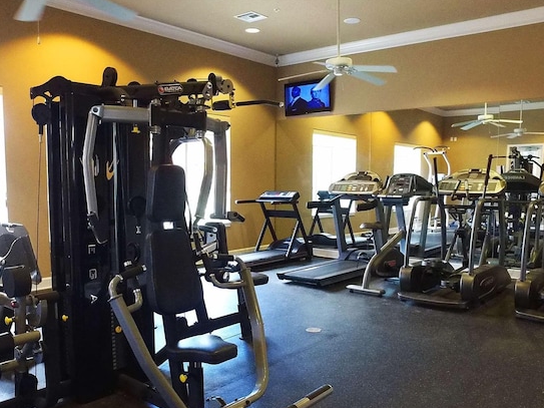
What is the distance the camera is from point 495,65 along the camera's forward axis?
6.14m

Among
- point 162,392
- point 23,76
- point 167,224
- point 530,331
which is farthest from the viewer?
point 23,76

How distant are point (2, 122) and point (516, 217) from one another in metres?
7.00

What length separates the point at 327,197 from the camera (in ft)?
26.2

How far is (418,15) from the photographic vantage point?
610cm

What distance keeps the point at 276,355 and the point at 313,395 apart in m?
1.06

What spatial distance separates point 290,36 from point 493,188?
372 cm

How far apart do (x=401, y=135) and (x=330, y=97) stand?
1.29 metres

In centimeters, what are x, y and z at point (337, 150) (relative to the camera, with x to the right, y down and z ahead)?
(117, -96, 848)

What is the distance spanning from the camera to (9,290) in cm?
250

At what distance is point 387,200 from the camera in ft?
19.3

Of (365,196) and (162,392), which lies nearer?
(162,392)

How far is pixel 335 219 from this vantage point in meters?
6.88

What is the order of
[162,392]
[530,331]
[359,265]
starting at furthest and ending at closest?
[359,265] > [530,331] > [162,392]

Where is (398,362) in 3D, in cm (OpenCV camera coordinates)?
(93, 117, 347)

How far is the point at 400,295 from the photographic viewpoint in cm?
515

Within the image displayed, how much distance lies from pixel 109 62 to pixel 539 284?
5649 mm

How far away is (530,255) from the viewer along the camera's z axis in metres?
6.47

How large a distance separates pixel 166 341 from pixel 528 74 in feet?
18.4

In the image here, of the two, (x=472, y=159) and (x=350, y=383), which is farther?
(x=472, y=159)

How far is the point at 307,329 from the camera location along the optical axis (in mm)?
4235

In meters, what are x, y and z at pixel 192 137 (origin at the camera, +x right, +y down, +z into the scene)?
(-0.48, -0.40, 2.83)

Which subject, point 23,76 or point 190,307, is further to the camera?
point 23,76
